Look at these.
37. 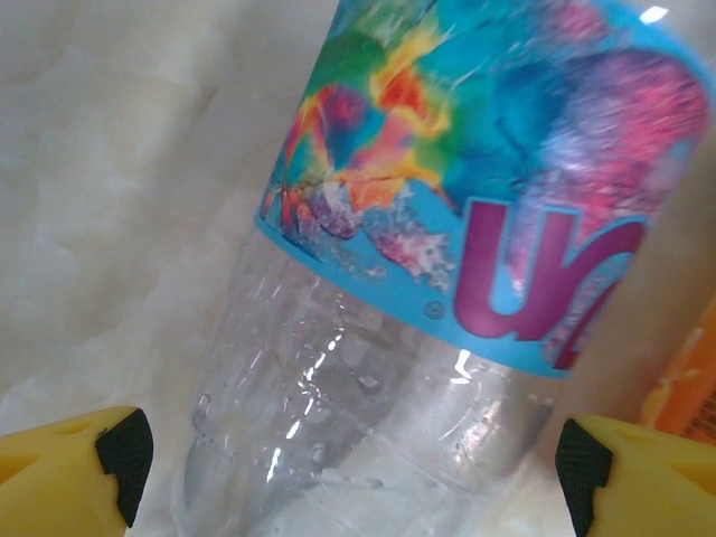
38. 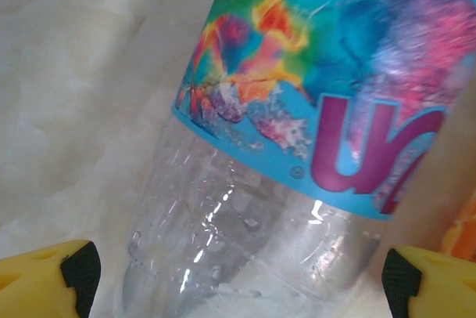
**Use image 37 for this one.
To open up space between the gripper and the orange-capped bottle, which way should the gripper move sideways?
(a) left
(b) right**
a

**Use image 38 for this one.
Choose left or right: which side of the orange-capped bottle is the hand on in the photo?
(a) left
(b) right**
a

